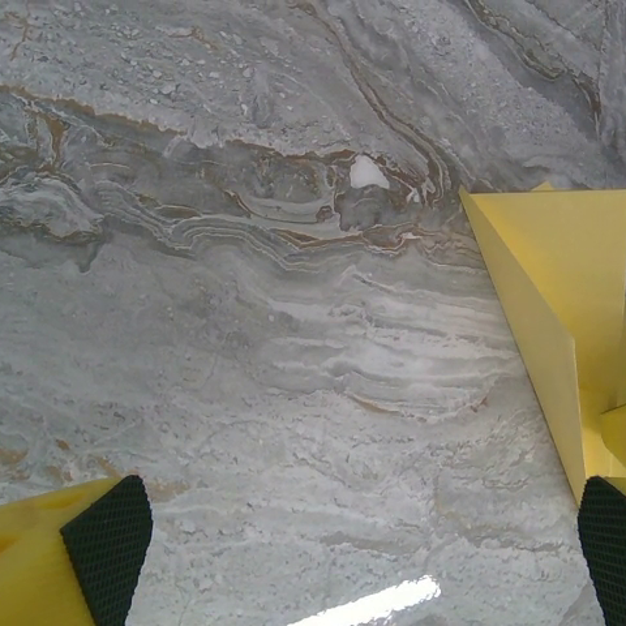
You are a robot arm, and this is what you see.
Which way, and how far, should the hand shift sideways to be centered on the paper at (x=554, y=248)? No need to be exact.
Best guess: 10 cm right.
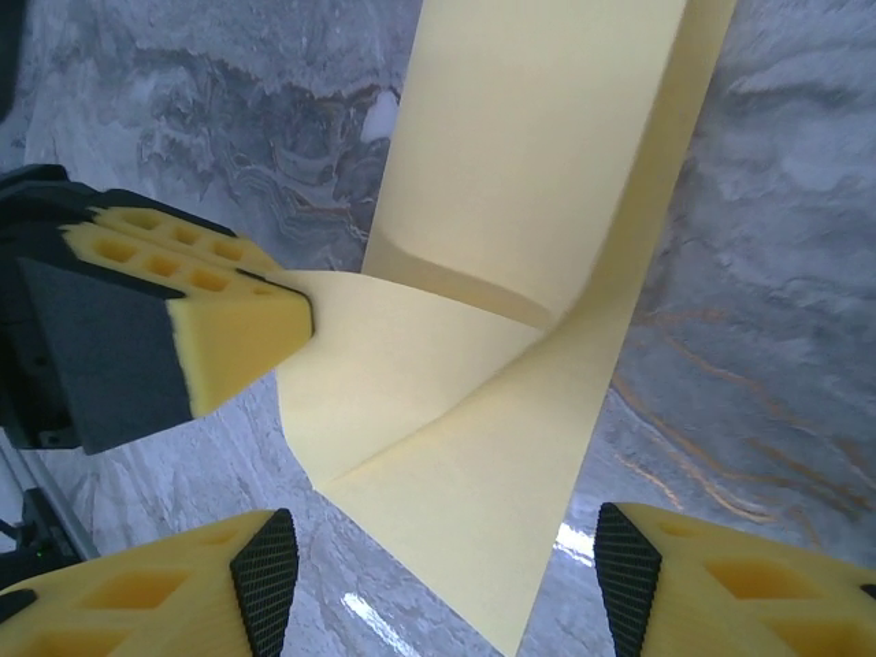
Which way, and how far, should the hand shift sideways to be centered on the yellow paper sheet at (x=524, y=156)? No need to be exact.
Best guess: 2 cm right.
